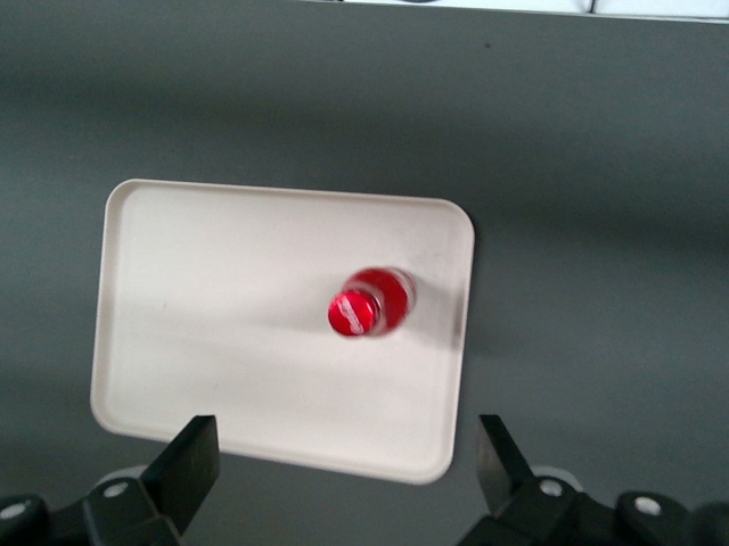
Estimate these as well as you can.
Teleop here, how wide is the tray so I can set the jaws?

It's about 271 mm across.

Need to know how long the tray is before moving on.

around 380 mm

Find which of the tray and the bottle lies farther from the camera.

It's the tray.

